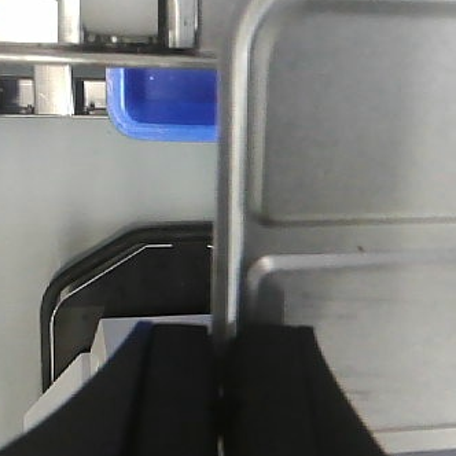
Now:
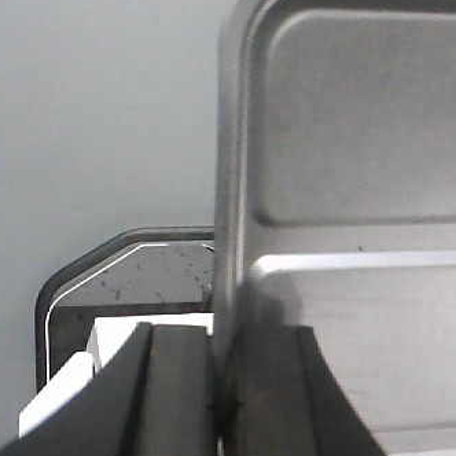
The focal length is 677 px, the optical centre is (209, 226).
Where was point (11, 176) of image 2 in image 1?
[13, 178]
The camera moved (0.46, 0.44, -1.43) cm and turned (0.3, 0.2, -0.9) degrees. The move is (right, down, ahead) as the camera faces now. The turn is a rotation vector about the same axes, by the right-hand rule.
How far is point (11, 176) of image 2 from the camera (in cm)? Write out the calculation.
Match in image 1: (13, 178)
Lens distortion: small
Corrected for the turn = (13, 178) rotated by (-0.3, -0.2, 0.9) degrees = (11, 178)
Shift in y = 178 - 176 = 2 px, too small to triangulate
Depth: about 92.3 cm
